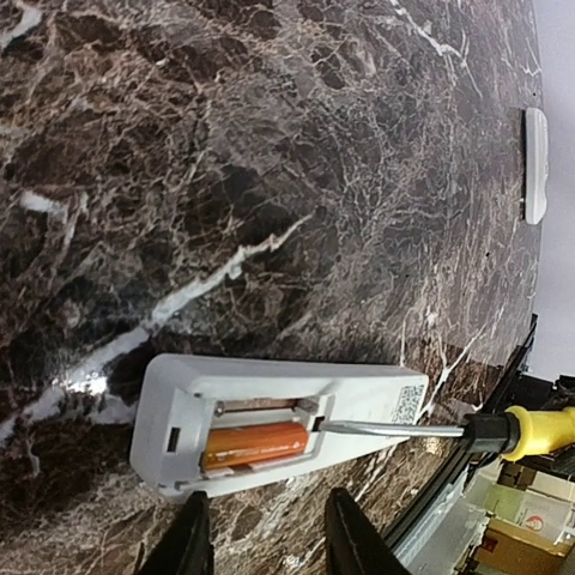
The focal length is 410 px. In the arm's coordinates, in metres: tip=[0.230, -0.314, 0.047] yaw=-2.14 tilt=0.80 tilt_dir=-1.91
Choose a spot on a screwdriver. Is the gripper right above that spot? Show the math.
Screwdriver: pixel (519, 431)
Going straight down, the gripper lands at: (228, 479)
Gap right in the image ≈ 0.071 m
Gap up in the image ≈ 0.000 m
Image right, in the arm's axes = (cos(yaw), sin(yaw)) = (cos(-2.14), sin(-2.14)) = (-0.539, -0.842)
Image up, in the arm's axes = (-sin(yaw), cos(yaw)) = (0.842, -0.539)
Move = gap right * image right + gap up * image up = 0.071 * (-0.539, -0.842) + 0.000 * (0.842, -0.539) = (-0.038, -0.060) m
New position = tip + move = (0.230, -0.314) + (-0.038, -0.060) = (0.192, -0.374) m
Length of the move = sqrt((-0.038)^2 + (-0.060)^2) = 0.071 m
Lined up (within 0.02 m)? 0.071 >= 0.02, so no
